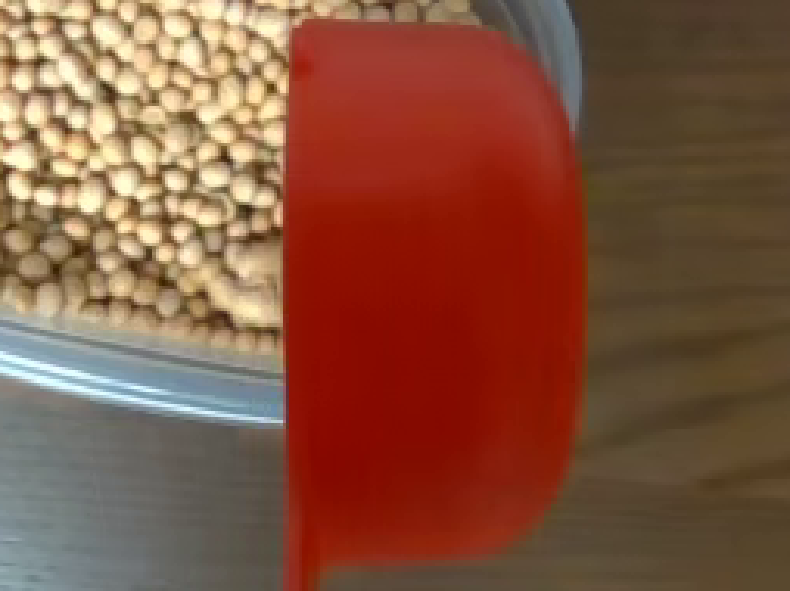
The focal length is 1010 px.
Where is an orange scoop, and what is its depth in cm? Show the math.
Pixel: (430, 172)
Endpoints: (286, 393), (575, 395)
Span in the image = √((575 − 286)² + (395 − 393)²) = 289 px
True span ≈ 2.7 cm
Distance from the camera = focal length × true span / span in the image = 1010 × 2.7 / 289 = 9.4 cm
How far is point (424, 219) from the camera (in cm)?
9.1
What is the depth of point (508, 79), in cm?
9.9
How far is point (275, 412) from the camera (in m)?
0.229
